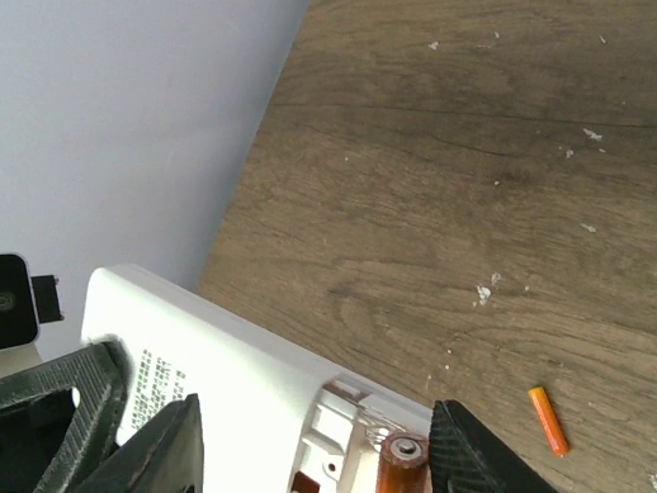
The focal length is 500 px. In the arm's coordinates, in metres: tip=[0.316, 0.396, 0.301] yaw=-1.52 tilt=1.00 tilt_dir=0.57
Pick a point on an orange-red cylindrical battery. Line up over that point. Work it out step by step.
Orange-red cylindrical battery: pixel (403, 451)
Going straight down, the gripper lands at: (380, 433)
Offset right in the image ≈ 0.009 m
Offset up in the image ≈ -0.003 m
Image right, in the arm's axes = (cos(yaw), sin(yaw)) = (cos(-1.52), sin(-1.52)) = (0.051, -0.999)
Image up, in the arm's axes = (-sin(yaw), cos(yaw)) = (0.999, 0.051)
Move = offset right * image right + offset up * image up = 0.009 * (0.051, -0.999) + (-0.003) * (0.999, 0.051) = (-0.003, -0.009) m
Goal = tip + move = (0.316, 0.396) + (-0.003, -0.009) = (0.313, 0.387) m
Distance to move = sqrt((-0.003)^2 + (-0.009)^2) = 0.009 m
Lined up before moving (within 0.02 m)? 0.009 < 0.02, so yes
